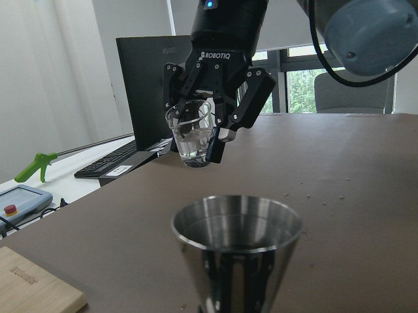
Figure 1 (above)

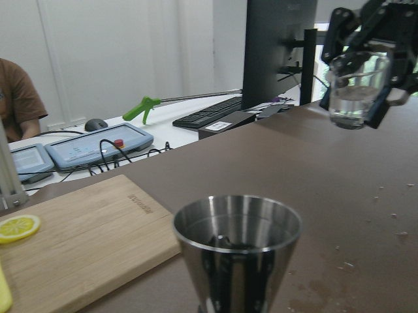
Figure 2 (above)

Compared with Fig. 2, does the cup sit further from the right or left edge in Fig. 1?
right

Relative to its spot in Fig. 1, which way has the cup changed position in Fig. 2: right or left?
right

